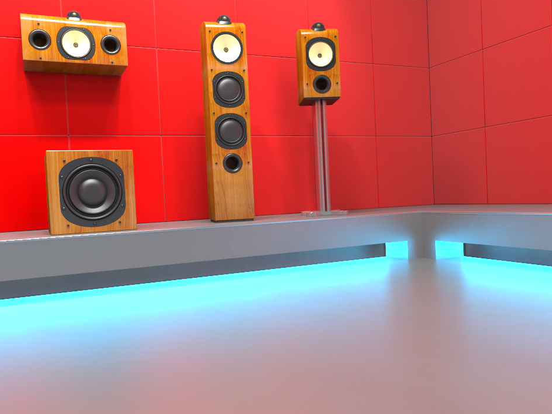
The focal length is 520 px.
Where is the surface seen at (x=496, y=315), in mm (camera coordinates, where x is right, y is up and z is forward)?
(638, -313, 1510)

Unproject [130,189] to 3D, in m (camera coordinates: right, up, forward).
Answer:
(-0.66, 0.08, 2.33)

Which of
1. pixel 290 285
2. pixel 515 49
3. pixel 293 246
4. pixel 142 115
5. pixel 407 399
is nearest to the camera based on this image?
pixel 407 399

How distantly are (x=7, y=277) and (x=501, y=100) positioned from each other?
2911mm

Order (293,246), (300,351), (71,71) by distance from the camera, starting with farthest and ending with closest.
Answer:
1. (71,71)
2. (293,246)
3. (300,351)

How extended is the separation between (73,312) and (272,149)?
5.91 feet

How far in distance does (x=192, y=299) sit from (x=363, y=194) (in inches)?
76.0

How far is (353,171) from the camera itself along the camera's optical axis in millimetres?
3563

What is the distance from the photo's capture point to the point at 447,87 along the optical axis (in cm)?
368

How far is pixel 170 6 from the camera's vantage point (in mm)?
3029

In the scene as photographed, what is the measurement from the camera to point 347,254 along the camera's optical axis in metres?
2.85

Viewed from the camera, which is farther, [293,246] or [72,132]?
[72,132]

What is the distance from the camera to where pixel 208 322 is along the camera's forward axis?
158 centimetres

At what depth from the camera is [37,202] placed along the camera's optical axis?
273cm

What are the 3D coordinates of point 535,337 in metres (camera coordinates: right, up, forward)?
(0.63, -0.32, 1.27)

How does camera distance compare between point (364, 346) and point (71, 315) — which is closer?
point (364, 346)

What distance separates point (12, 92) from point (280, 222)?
1.55 meters

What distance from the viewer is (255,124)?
3254 millimetres

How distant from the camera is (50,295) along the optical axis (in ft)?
7.12

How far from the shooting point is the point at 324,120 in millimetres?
2875

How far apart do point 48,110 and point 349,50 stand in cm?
195

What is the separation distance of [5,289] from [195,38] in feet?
5.78

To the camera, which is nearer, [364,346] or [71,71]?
[364,346]
